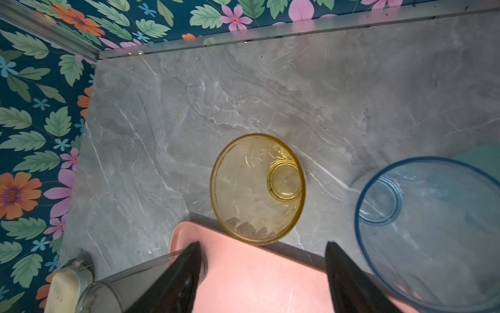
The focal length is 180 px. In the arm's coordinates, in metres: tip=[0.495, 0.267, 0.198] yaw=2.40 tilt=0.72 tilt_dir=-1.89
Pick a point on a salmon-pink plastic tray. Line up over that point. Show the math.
Salmon-pink plastic tray: pixel (254, 281)
Going straight down, the gripper lands at: (277, 233)
Offset right in the picture ≈ -0.073 m
Offset up in the picture ≈ -0.101 m
Picture right, in the arm's axes = (cos(yaw), sin(yaw)) = (cos(2.40), sin(2.40)) = (-0.737, 0.675)
Picture up, in the arm's axes = (-sin(yaw), cos(yaw)) = (-0.675, -0.737)
Move = offset right × picture right + offset up × picture up = -0.073 × (-0.737, 0.675) + (-0.101) × (-0.675, -0.737) = (0.122, 0.025) m
Goal = tip + move = (0.495, 0.267) + (0.122, 0.025) = (0.617, 0.292) m
Distance to move = √(0.122² + 0.025²) = 0.125 m
Lined up to begin with (within 0.02 m)? 0.125 ≥ 0.02, so no
